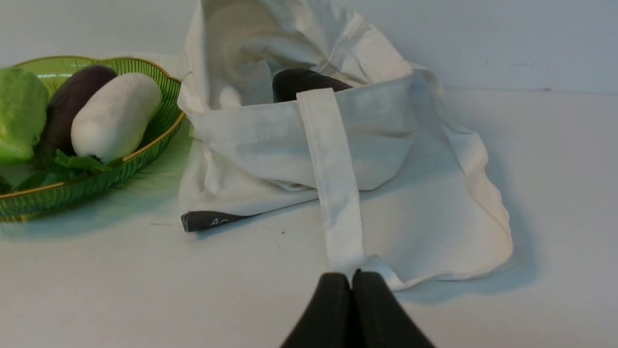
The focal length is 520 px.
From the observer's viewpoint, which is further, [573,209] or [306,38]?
[306,38]

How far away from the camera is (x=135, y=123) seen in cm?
41.2

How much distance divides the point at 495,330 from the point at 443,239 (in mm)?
78

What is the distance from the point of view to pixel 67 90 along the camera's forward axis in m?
0.432

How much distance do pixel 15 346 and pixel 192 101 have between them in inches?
7.56

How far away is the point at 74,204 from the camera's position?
0.382 meters

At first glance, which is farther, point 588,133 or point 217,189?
point 588,133

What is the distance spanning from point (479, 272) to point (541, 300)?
9.07 inches

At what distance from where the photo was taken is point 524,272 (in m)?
0.331

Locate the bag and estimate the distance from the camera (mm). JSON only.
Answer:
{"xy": [311, 131], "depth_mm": 327}

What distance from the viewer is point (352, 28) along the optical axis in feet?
1.606

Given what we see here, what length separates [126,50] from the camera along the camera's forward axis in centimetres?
58.4

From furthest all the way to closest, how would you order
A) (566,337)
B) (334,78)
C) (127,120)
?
(334,78)
(127,120)
(566,337)

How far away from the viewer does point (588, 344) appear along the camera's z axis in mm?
86

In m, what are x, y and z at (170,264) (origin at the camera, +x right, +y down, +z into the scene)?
(-0.088, 0.057, 0.335)

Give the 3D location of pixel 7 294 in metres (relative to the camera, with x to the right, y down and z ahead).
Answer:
(-0.178, 0.071, 0.314)

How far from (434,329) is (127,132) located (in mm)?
263

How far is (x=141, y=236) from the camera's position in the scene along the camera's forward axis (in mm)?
355
